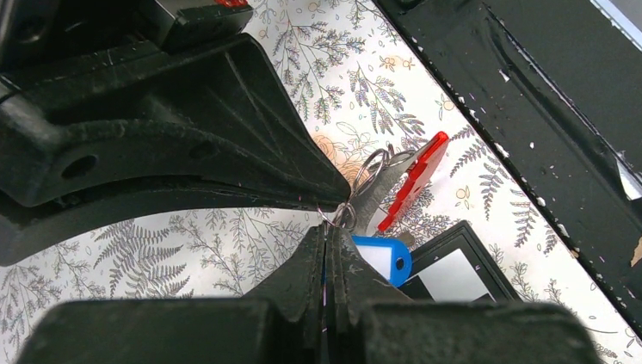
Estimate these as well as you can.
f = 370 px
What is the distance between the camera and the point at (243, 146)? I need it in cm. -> 13.1 centimetres
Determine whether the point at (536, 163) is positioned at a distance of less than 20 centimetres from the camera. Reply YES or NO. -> NO
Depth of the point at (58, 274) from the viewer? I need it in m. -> 0.406 metres
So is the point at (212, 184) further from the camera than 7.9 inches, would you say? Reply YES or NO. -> NO
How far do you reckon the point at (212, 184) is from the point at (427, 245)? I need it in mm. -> 192 millimetres
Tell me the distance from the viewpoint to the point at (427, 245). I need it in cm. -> 27.2 centimetres
